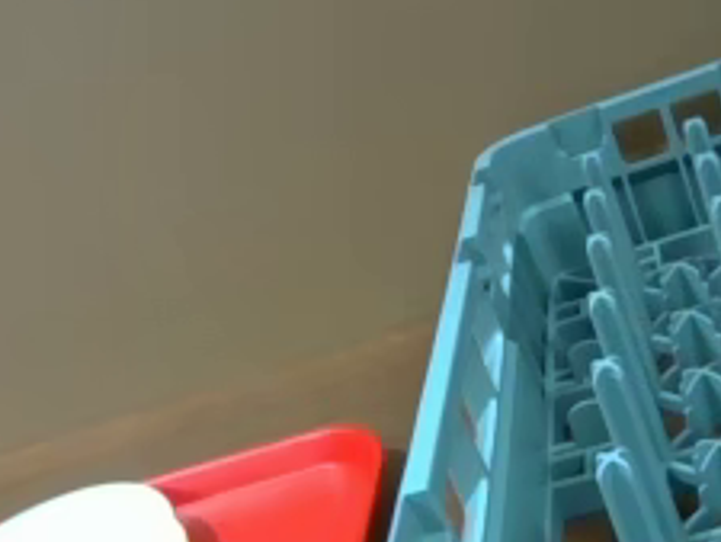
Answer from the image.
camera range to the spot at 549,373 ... 19.2 inches.
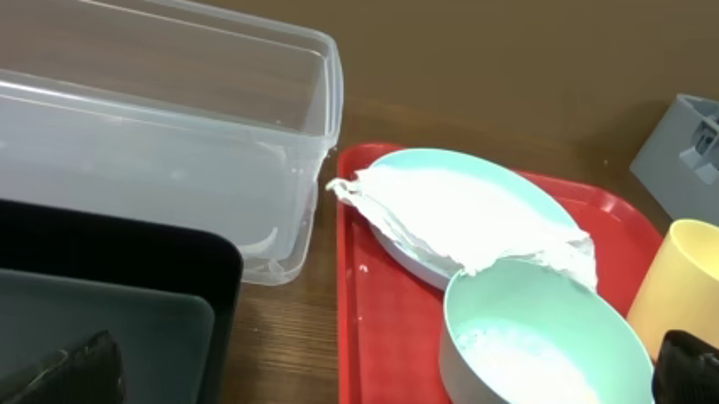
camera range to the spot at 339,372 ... 11.9 inches.
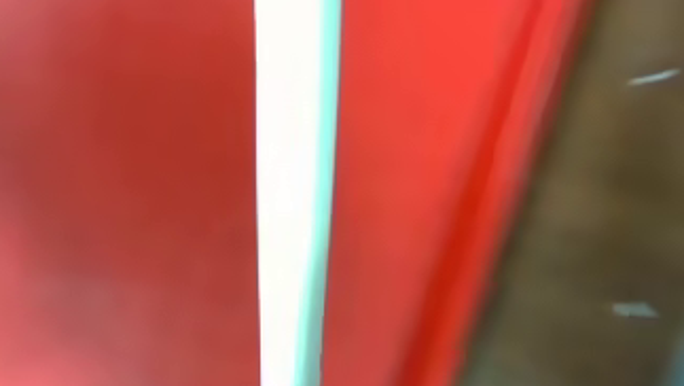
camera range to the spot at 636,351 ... 9.2 inches.
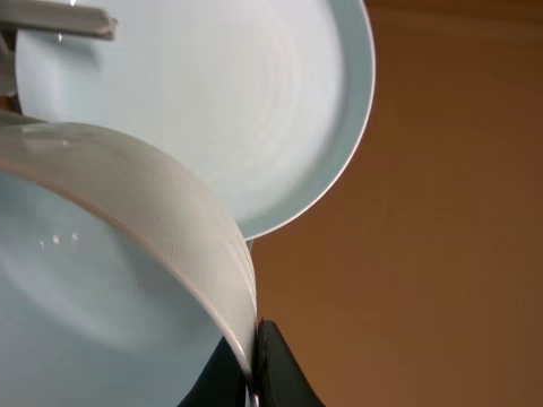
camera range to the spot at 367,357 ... 21.6 inches.
